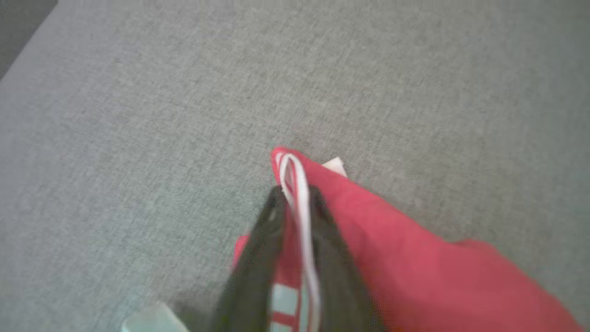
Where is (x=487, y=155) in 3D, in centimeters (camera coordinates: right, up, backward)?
(12.1, 1.3, -13.6)

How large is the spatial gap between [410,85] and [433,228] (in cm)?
8.7

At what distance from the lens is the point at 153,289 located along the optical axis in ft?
0.35

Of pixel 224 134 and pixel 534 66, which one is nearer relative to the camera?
pixel 224 134

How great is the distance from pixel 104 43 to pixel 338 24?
149 millimetres

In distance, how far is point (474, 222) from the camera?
0.13 m

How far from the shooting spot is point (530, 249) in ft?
0.42

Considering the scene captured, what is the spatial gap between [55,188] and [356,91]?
0.583ft

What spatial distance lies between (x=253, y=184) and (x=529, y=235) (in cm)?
16.7

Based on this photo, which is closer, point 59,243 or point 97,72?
point 59,243

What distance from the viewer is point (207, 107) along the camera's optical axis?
12.6 centimetres

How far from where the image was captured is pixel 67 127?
0.406 feet

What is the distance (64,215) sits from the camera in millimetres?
113

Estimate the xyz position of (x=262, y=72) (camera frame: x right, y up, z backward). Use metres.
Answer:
(-0.019, 0.061, -0.132)

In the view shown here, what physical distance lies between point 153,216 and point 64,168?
0.06m

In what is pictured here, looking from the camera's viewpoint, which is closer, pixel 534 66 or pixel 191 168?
pixel 191 168

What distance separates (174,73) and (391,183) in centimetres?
14.1

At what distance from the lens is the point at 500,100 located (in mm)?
144

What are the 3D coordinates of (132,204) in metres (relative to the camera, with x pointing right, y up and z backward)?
(-0.084, -0.015, -0.114)

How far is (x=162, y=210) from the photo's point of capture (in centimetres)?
11.5

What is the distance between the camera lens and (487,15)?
156mm
